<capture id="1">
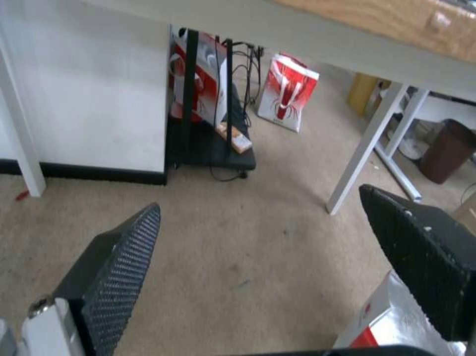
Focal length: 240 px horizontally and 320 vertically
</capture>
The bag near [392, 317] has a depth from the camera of sixty-two centimetres.
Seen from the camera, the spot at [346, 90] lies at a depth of two hundred thirty-six centimetres.
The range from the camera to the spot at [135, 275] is ten centimetres.
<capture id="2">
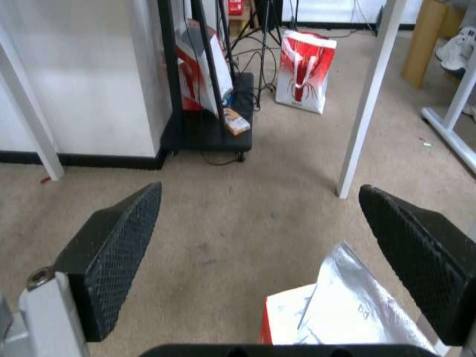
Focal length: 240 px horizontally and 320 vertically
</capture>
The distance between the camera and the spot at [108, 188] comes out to one hundred centimetres.
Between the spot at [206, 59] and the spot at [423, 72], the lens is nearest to the spot at [206, 59].
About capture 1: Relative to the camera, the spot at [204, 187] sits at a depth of one hundred seven centimetres.
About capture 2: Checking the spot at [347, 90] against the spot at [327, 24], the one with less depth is the spot at [347, 90].
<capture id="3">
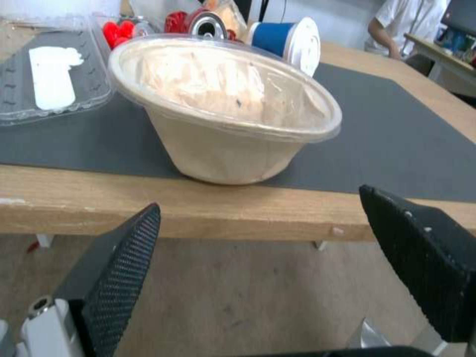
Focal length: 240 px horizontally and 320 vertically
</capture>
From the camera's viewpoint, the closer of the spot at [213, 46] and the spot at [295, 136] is the spot at [295, 136].
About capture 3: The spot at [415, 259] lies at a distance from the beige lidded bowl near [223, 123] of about eleven centimetres.
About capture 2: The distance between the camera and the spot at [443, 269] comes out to seven centimetres.
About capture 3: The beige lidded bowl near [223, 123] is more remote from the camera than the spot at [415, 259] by seven centimetres.
